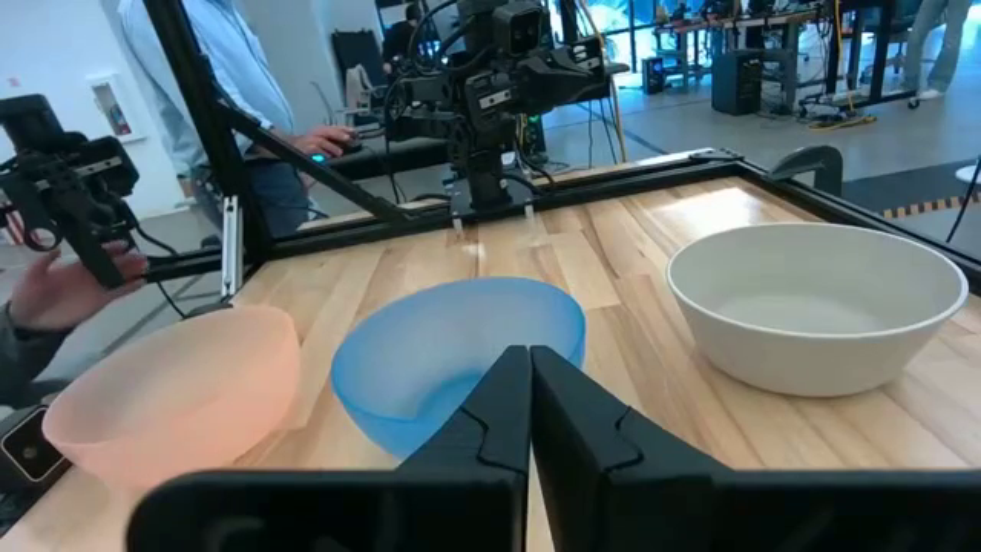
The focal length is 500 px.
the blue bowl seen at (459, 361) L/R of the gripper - left
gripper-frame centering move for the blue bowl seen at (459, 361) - 3.2 centimeters to the left and 13.5 centimeters down
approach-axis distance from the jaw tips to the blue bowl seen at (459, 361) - 23.6 centimeters
